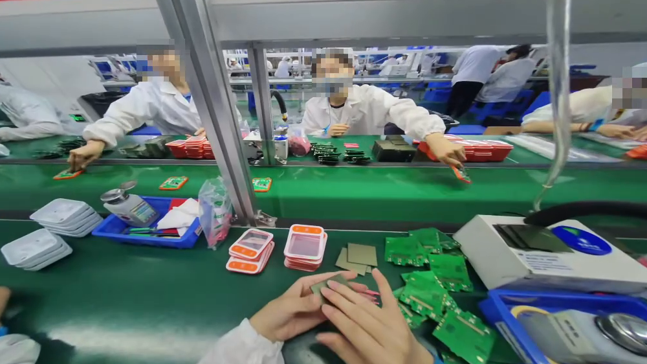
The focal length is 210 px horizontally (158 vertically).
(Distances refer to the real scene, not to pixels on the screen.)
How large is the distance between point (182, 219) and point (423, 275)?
492 millimetres

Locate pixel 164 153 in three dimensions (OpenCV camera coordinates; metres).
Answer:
(-0.672, -0.157, 0.778)

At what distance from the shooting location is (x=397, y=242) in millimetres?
474

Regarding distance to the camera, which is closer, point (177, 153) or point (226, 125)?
point (226, 125)

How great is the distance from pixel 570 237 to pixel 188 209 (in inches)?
27.10

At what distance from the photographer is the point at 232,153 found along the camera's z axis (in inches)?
12.03

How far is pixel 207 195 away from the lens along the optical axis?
0.333 metres

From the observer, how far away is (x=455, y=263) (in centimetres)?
42.8

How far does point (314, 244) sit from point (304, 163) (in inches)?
19.08

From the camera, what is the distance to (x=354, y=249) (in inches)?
17.32

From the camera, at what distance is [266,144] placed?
0.665 m

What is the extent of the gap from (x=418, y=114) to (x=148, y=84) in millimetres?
1190

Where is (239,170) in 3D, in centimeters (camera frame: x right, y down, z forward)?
(-14.6, -2.5, 33.5)

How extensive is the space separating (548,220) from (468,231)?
11.8cm

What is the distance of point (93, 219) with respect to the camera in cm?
41.3

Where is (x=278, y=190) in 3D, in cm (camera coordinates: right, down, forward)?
(-21.0, 4.9, 92.9)

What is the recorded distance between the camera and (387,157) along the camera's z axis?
821 mm

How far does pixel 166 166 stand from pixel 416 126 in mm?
1022

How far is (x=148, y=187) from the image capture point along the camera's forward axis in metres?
0.867
